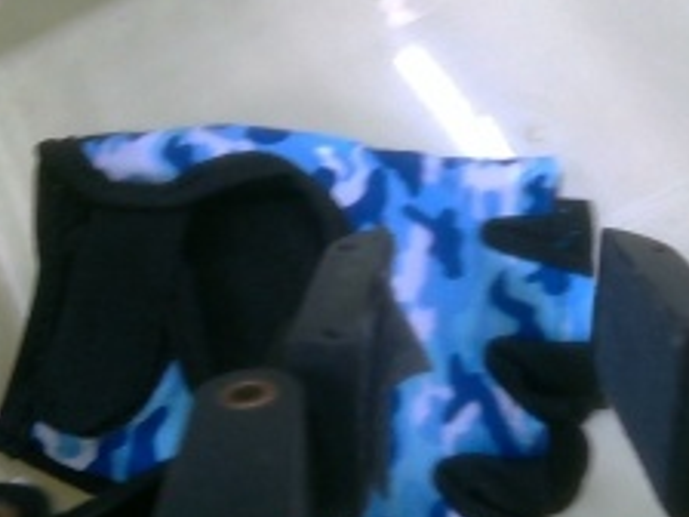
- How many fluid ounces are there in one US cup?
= There are 8 US fluid ounces in one US cup.
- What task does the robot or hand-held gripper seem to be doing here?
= Picking up or handling a glove
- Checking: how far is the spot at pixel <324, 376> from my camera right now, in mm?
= 74
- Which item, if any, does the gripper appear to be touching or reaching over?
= The gripper is over a blue camouflage glove with black parts, and may be touching it.
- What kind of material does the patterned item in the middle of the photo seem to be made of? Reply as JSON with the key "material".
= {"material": "fabric"}
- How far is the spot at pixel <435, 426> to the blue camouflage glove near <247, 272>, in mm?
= 49
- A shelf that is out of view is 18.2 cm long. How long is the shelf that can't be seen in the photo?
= 18.2 cm
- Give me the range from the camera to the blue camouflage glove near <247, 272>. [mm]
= 136
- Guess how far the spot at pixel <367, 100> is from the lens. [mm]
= 178
